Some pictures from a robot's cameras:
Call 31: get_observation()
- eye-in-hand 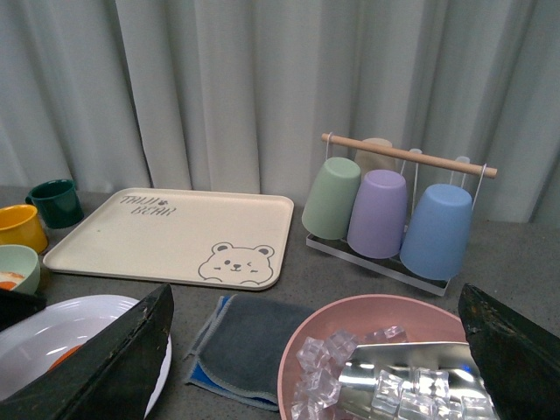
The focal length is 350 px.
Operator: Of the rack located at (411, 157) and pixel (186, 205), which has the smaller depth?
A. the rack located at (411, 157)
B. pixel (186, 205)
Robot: A. the rack located at (411, 157)
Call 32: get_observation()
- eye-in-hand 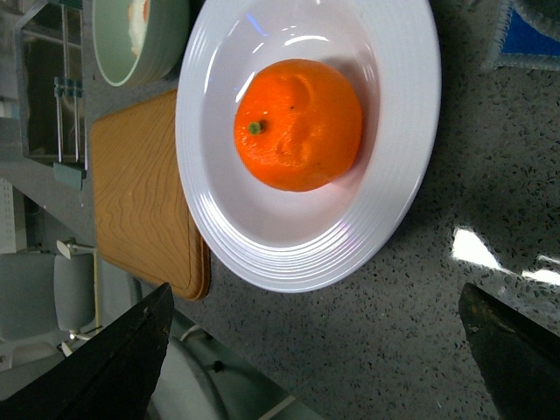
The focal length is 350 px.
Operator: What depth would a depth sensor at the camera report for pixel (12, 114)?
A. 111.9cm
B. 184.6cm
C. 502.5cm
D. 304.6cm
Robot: A. 111.9cm
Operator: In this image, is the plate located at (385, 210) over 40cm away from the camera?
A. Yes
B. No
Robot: B. No
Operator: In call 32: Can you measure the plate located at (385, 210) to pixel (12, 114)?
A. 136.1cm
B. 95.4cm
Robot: A. 136.1cm
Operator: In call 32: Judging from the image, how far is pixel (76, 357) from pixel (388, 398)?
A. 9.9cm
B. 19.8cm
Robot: B. 19.8cm
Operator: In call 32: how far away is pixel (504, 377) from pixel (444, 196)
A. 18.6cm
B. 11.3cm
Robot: B. 11.3cm
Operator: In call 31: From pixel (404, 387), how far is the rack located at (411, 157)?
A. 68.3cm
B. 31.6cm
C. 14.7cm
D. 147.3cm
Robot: B. 31.6cm
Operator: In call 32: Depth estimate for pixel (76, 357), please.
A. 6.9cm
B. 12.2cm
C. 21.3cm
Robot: A. 6.9cm
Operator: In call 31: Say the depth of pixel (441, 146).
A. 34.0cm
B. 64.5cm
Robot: B. 64.5cm
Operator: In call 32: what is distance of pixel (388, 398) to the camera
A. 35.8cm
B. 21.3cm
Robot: B. 21.3cm
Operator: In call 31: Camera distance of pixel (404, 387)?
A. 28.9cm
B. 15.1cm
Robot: A. 28.9cm
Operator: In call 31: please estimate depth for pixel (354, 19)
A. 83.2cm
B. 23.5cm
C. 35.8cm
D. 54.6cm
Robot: D. 54.6cm
